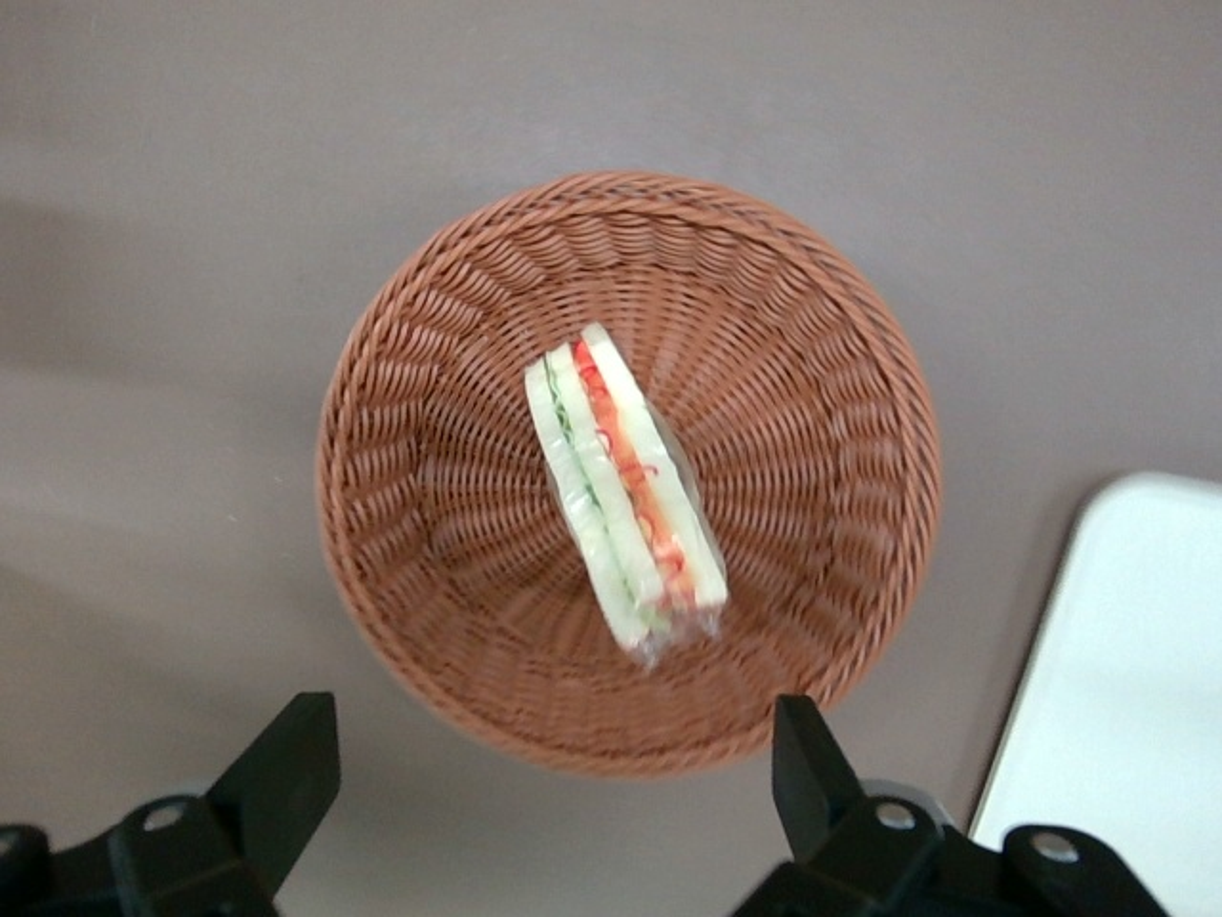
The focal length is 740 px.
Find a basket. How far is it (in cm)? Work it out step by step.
Pixel: (802, 342)
Opposite edges: (375, 645), (879, 300)
Span in pixels = √((879 − 375)² + (645 − 300)²) = 611 px
True span ≈ 29.1 cm
Depth = focal length × true span / span in pixels = 740 × 29.1 / 611 = 35.2 cm
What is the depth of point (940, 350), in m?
0.38
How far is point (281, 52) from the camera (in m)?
0.36
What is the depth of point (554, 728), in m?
0.39
